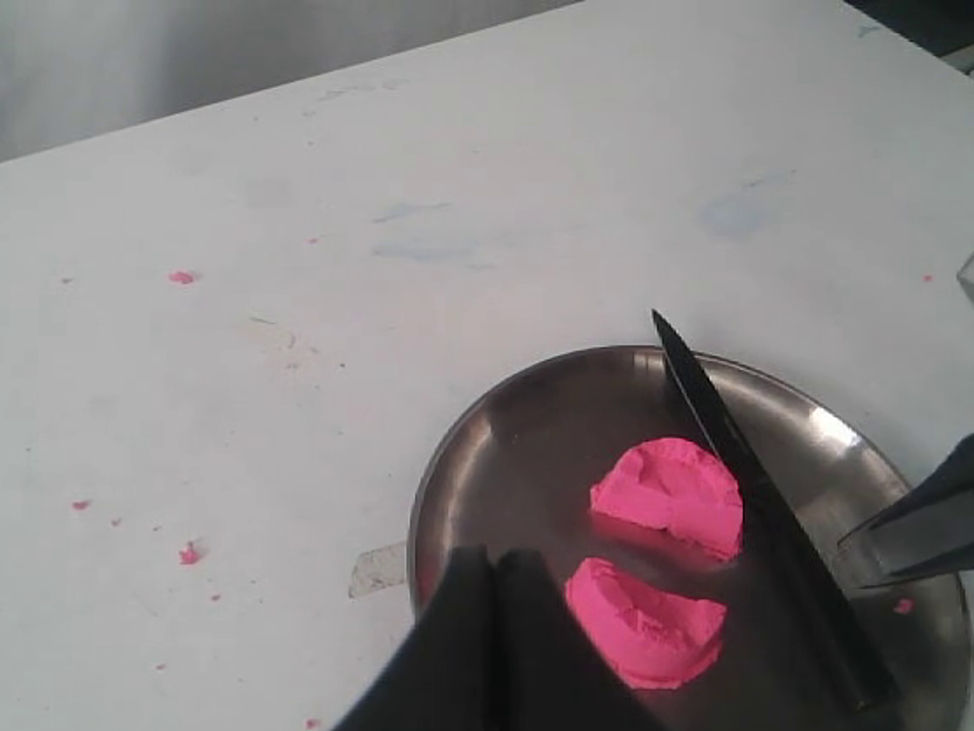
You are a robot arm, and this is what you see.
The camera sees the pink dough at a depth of 426 mm.
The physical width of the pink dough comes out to 65 mm.
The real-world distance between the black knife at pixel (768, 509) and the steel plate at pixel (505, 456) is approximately 134 mm.
